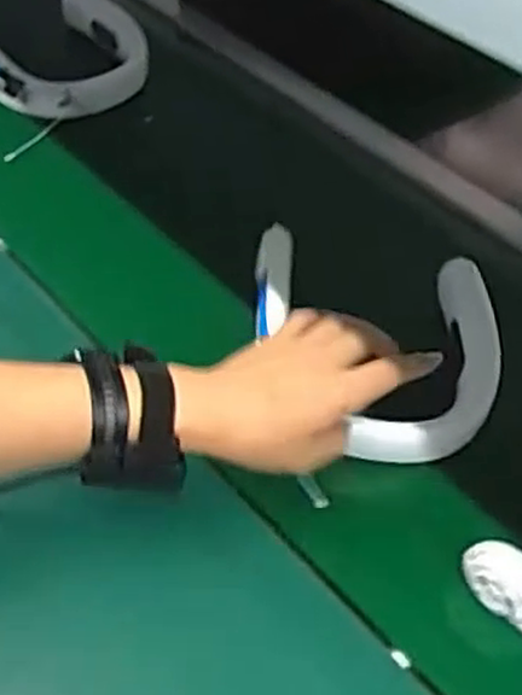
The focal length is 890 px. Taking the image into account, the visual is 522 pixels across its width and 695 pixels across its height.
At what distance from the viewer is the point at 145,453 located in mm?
554

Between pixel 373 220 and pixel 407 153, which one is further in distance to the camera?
pixel 373 220

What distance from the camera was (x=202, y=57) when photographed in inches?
49.47

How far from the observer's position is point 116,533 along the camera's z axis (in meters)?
0.641

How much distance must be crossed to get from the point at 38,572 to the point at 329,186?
91.3cm

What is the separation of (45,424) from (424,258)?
37.58 inches

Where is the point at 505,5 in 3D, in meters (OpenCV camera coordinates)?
(0.090, -0.125, 0.320)

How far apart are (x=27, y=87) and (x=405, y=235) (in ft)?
2.182

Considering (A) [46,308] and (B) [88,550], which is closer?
(B) [88,550]

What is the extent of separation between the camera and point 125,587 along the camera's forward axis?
62.4 centimetres

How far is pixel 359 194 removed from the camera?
1.400m

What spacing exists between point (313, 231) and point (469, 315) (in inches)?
26.57

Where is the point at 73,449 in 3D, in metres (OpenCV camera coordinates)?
(-0.114, 0.061, 0.541)

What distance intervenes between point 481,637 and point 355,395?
0.197 meters

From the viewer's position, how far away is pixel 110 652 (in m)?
0.598

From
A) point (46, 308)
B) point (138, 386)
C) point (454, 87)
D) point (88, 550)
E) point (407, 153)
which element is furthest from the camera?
point (454, 87)

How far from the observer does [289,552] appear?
0.641 meters

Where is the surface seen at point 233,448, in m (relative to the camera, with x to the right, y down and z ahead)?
(-0.018, 0.063, 0.571)

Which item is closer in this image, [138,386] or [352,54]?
[138,386]

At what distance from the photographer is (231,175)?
1.391m

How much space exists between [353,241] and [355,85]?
29.3 centimetres

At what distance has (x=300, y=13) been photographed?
3.737 feet

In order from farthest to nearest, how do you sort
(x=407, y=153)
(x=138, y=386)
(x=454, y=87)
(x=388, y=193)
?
1. (x=388, y=193)
2. (x=454, y=87)
3. (x=407, y=153)
4. (x=138, y=386)
